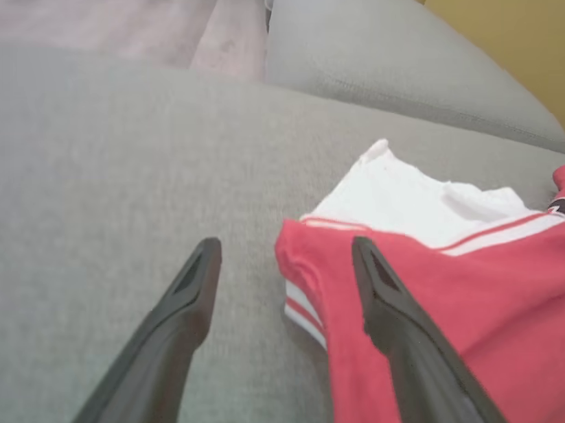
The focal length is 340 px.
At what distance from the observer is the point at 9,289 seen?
13.3 cm

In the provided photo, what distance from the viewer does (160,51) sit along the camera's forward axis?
120.3 cm

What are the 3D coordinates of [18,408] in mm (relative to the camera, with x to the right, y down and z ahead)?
(-89, 67, 107)

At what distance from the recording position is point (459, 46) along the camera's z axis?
2.572 feet

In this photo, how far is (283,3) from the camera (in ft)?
3.19

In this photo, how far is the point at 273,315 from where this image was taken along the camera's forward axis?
0.15 metres

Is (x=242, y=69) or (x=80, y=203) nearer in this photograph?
(x=80, y=203)

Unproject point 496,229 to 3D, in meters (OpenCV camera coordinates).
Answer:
(0.122, 0.010, 0.188)

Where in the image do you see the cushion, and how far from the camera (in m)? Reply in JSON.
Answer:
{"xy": [16, 199], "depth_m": 0.164}

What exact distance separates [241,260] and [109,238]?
0.06 m

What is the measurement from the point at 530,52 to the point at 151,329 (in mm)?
1079

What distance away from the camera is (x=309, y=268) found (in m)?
0.14

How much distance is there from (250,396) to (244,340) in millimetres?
22

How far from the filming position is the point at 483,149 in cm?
34.2

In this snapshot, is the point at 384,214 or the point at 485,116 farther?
the point at 485,116

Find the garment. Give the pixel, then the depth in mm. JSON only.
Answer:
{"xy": [497, 288], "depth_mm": 144}

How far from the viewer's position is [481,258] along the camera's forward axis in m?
0.17

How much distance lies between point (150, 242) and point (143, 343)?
10.2 centimetres

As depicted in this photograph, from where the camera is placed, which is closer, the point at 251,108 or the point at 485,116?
the point at 251,108
